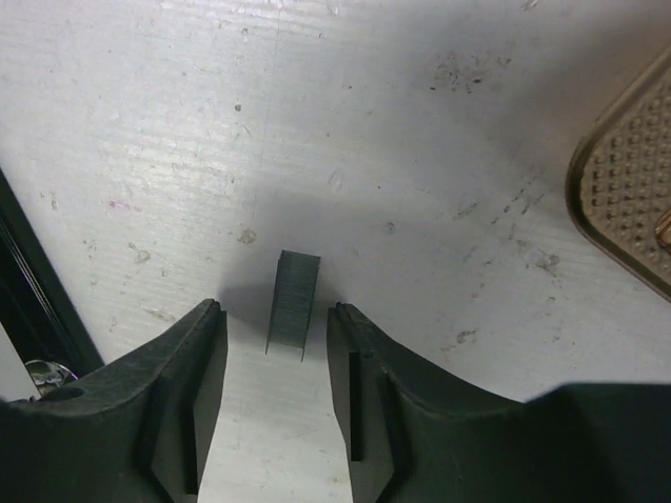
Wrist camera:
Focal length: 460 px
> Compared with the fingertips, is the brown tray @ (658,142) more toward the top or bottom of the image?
The brown tray @ (658,142) is closer to the top edge than the fingertips.
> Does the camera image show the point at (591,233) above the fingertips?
Yes.
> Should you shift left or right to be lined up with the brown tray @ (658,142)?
Should be right.
